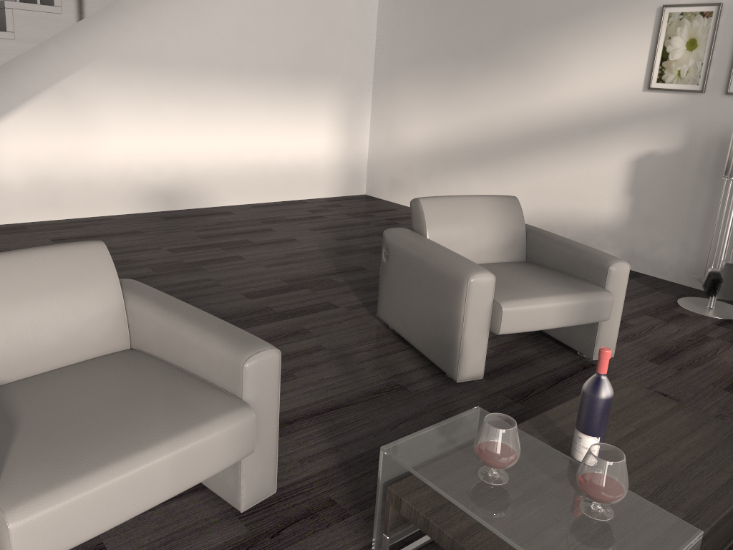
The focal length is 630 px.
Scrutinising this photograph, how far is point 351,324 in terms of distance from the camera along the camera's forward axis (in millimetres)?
3445

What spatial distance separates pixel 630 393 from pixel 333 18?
5.15 metres

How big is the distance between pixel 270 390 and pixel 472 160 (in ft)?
14.8

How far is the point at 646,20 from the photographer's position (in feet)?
15.0

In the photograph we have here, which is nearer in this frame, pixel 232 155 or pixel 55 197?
pixel 55 197

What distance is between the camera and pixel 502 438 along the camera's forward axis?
153cm

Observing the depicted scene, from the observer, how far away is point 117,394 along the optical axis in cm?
175

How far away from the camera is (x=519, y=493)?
155 centimetres

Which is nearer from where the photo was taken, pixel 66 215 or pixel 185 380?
pixel 185 380

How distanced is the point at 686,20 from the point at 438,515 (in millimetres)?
4088

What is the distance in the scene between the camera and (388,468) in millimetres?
1730

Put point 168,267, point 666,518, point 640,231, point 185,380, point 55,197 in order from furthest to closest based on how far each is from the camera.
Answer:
point 55,197
point 640,231
point 168,267
point 185,380
point 666,518

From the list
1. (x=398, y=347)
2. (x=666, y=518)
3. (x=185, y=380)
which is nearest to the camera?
(x=666, y=518)

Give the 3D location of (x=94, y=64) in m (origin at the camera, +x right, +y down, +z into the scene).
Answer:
(-2.18, -1.49, 5.08)

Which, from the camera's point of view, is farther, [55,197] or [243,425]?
[55,197]

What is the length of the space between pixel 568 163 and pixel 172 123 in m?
3.42

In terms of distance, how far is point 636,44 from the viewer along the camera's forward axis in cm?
466

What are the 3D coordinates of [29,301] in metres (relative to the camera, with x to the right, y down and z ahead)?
(-1.00, 0.15, 1.89)

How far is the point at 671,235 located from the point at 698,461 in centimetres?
306

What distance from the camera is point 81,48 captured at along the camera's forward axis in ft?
16.4

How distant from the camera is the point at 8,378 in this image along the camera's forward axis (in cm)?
184

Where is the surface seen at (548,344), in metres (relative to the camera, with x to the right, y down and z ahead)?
(0.97, 0.50, 3.37)

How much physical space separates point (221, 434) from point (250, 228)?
12.5 ft
